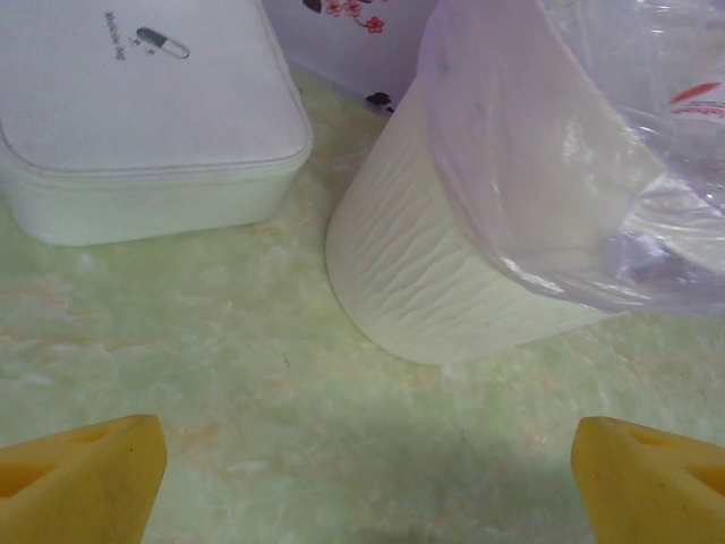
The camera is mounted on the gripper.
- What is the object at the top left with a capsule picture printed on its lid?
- A white zippered medicine case
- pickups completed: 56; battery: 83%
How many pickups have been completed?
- 56 pickups have been completed.
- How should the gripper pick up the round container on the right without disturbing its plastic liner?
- Grip it gently by its textured side below the overhanging plastic, keeping it upright.
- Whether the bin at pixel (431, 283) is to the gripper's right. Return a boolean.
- true
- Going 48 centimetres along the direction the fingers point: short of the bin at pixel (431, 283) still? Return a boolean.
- false
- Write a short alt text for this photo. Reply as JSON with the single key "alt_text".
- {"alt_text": "A white zippered case and a lined white wastebasket on a green marbled surface, with yellow gripper fingers at the bottom corners."}
